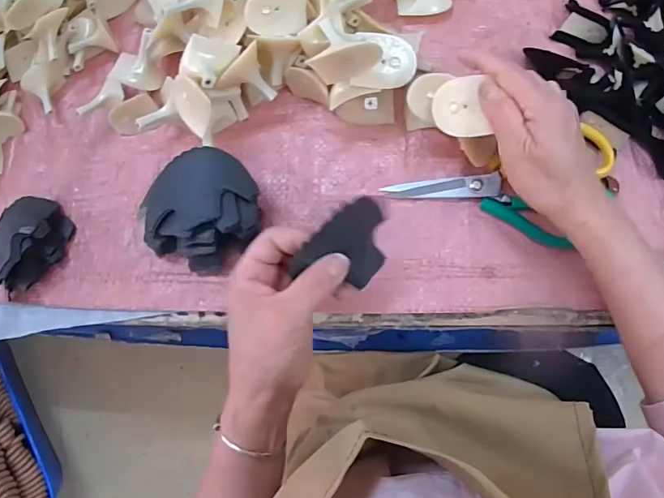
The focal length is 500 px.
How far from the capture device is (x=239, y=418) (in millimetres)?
310

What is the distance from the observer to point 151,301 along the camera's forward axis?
41.3 cm

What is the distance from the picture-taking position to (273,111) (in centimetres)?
41.8

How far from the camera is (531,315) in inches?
14.86

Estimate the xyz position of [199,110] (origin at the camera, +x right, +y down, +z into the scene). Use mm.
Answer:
(-104, -105, 362)

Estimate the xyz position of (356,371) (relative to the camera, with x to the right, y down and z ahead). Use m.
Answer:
(0.021, 0.115, 0.463)

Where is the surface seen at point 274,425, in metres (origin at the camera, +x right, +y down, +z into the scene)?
(-0.043, 0.118, 0.326)

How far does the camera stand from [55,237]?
422mm

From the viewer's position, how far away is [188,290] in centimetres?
41.1

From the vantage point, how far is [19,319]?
417 mm

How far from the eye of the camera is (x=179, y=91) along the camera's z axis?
0.373m

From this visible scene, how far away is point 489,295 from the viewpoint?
380mm

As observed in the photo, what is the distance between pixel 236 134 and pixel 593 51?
1.059 feet
